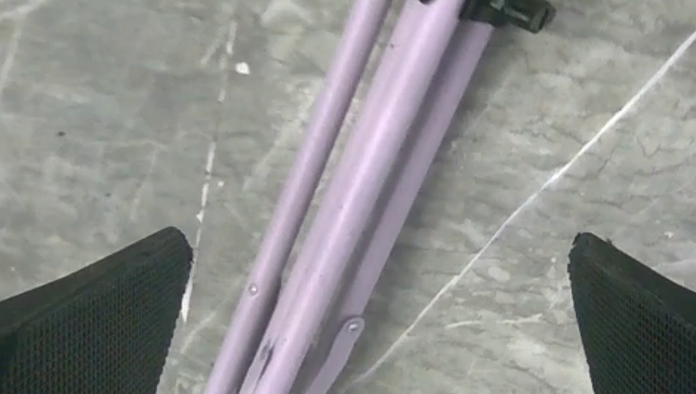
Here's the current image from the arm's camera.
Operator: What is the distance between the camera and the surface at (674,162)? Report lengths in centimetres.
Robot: 24 centimetres
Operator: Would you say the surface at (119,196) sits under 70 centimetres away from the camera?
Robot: yes
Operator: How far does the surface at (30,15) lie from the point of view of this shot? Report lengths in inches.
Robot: 14 inches
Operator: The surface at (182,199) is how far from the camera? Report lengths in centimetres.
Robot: 35 centimetres
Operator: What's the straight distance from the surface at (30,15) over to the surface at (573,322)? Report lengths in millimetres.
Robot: 314 millimetres
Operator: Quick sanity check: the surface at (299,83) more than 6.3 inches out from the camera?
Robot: yes
